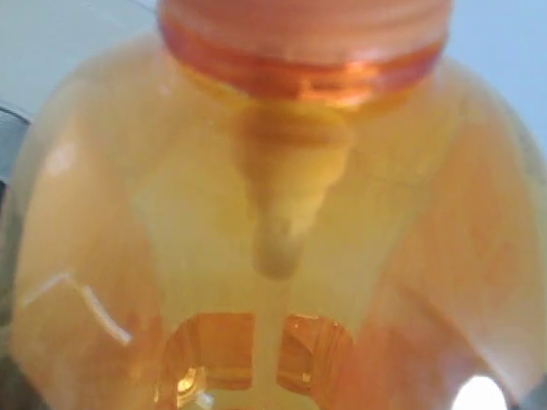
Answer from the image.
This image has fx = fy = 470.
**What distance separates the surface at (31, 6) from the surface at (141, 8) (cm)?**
approximately 11.9 cm

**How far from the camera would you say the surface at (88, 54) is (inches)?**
approximately 19.4 in

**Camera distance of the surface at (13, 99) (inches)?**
approximately 17.4 in

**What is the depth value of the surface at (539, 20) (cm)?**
approximately 32.8 cm

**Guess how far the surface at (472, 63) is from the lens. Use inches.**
approximately 14.7 in

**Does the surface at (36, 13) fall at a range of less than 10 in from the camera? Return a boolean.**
false

